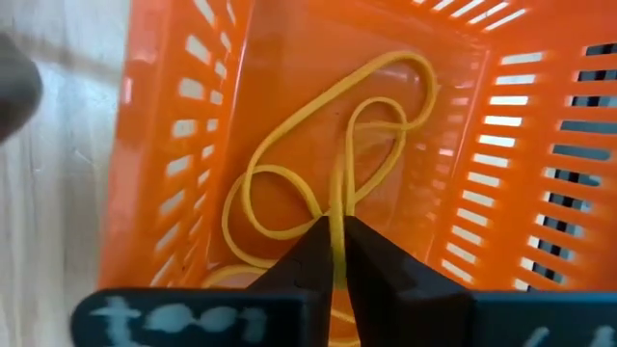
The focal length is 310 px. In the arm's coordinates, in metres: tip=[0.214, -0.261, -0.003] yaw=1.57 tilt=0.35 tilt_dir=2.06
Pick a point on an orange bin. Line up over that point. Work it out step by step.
Orange bin: at (492, 201)
Spot straight below the gripper: (333, 225)
Error right in the image ≈ 0.054 m
Error up in the image ≈ 0.009 m
Image right, in the arm's axes = (cos(yaw), sin(yaw)) = (cos(1.57), sin(1.57)) = (0.001, 1.000)
Image up, in the arm's axes = (-sin(yaw), cos(yaw)) = (-1.000, 0.001)
Move = error right × image right + error up × image up = 0.054 × (0.001, 1.000) + 0.009 × (-1.000, 0.001) = (-0.009, 0.054) m
Target = tip + move = (0.214, -0.261) + (-0.009, 0.054) = (0.205, -0.207) m
Length of the move = √((-0.009)² + 0.054²) = 0.055 m
Lined up before the move (within 0.02 m)? 0.055 ≥ 0.02, so no
